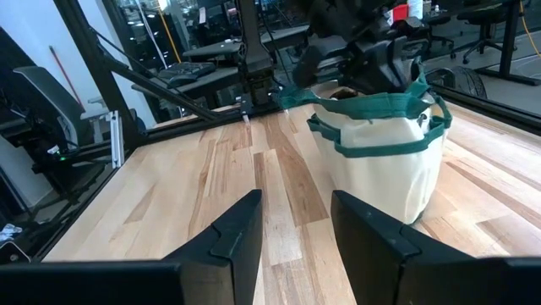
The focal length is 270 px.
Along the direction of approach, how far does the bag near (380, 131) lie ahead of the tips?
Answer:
about 119 millimeters
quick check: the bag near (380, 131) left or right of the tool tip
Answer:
right
